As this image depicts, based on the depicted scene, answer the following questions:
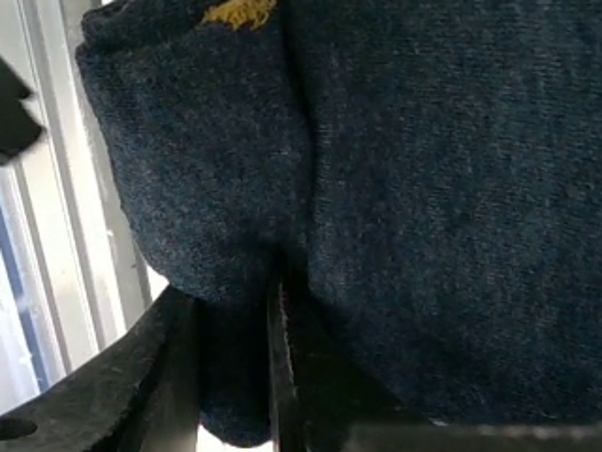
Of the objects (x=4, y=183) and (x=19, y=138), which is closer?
(x=19, y=138)

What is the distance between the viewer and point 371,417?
8.0cm

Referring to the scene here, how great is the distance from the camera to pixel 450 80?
10.6 centimetres

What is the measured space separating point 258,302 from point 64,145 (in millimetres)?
101

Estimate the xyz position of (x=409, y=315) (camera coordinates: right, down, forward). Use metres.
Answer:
(0.018, 0.015, 0.126)

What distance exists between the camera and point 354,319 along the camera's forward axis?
129 millimetres

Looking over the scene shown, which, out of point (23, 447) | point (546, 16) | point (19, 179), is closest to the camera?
point (23, 447)

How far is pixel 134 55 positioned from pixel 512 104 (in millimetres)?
54

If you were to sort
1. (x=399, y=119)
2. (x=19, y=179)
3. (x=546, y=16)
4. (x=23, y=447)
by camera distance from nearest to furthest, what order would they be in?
(x=23, y=447) → (x=546, y=16) → (x=399, y=119) → (x=19, y=179)

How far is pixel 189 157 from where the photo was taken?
0.115 meters

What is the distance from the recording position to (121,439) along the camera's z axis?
7.7cm

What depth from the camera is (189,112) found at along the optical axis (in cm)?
11.2

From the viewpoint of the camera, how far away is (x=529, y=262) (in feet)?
0.361

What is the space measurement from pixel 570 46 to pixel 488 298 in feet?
0.136

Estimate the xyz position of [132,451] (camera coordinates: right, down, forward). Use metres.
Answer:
(-0.018, 0.025, 0.081)

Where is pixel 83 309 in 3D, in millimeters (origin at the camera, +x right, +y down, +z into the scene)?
(-71, 27, 239)

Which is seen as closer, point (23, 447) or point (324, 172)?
point (23, 447)

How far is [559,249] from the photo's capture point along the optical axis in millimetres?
106

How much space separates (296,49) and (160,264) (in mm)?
44

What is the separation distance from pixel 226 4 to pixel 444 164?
0.134 feet

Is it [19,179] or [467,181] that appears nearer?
[467,181]

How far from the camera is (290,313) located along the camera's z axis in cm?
11.9
